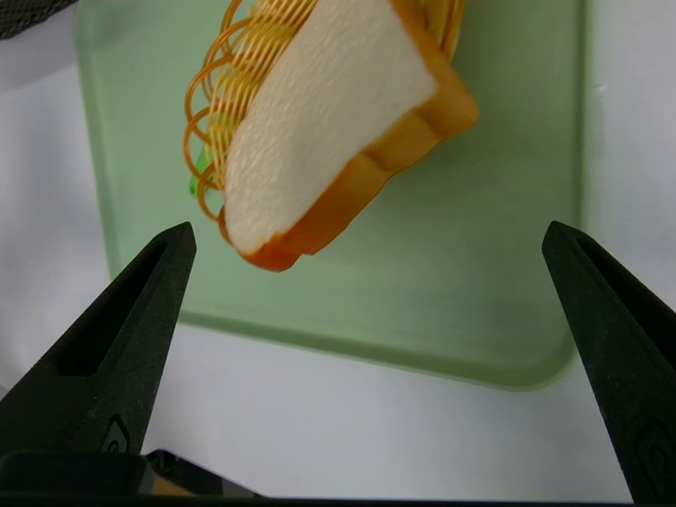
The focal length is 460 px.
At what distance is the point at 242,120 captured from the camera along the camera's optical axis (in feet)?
0.850

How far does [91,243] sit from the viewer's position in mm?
445

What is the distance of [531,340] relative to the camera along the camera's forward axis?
225 millimetres

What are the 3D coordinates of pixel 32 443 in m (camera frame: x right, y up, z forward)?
(-0.041, -0.026, 0.060)

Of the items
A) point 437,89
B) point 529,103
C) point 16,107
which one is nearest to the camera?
point 437,89

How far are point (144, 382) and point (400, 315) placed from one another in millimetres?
192

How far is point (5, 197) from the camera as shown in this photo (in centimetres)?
54.0

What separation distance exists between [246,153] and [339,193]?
0.080 m

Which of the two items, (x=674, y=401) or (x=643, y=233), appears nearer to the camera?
(x=674, y=401)

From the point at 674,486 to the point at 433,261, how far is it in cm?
17.8

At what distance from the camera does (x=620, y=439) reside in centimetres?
8.6

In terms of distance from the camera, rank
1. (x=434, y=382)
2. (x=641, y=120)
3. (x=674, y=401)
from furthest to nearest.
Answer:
1. (x=434, y=382)
2. (x=641, y=120)
3. (x=674, y=401)

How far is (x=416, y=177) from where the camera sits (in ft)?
0.801

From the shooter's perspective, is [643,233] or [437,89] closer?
[437,89]

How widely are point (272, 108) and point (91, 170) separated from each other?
0.282 meters

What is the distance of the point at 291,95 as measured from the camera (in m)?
0.211

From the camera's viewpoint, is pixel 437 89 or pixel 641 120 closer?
pixel 437 89

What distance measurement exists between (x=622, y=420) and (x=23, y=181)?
0.598 m

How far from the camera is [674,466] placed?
71 mm

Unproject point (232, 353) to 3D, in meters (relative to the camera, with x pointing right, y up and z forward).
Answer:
(-0.082, -0.078, 0.353)

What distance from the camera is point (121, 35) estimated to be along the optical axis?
0.359 metres

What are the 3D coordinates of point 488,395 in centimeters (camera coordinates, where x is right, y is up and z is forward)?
(8.0, -7.5, 24.3)

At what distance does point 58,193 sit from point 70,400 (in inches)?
18.85
